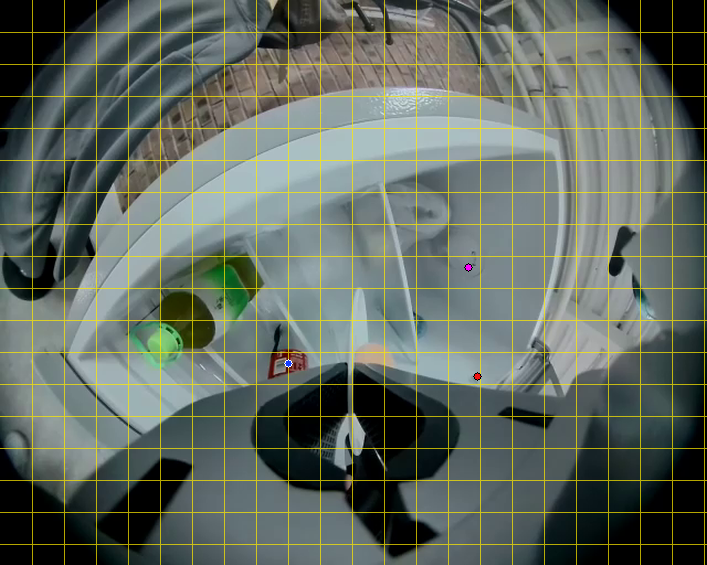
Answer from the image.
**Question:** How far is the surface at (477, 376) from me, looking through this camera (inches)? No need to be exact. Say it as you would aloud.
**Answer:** Eleven inches

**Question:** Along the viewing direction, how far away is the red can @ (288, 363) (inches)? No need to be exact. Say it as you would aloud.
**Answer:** Fourteen inches

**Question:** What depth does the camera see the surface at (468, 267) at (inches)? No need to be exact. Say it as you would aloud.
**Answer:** Fourteen inches

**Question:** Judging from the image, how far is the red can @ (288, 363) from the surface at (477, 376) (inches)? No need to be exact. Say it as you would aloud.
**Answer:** Seventeen inches

